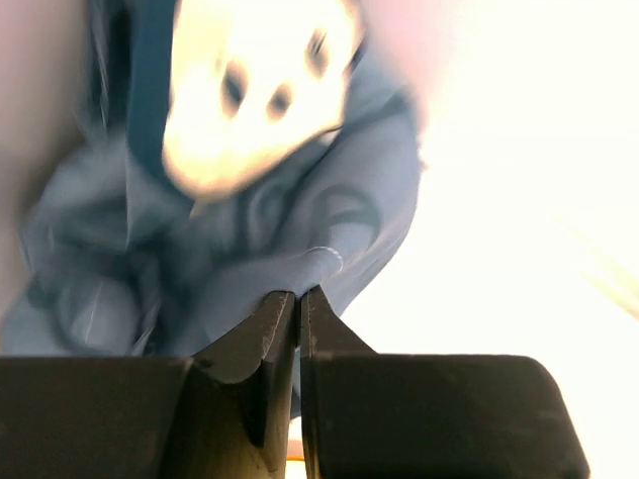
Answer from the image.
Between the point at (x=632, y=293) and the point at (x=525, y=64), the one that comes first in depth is the point at (x=525, y=64).
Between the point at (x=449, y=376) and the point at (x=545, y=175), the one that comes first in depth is the point at (x=449, y=376).
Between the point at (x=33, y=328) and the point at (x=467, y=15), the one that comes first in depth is the point at (x=33, y=328).
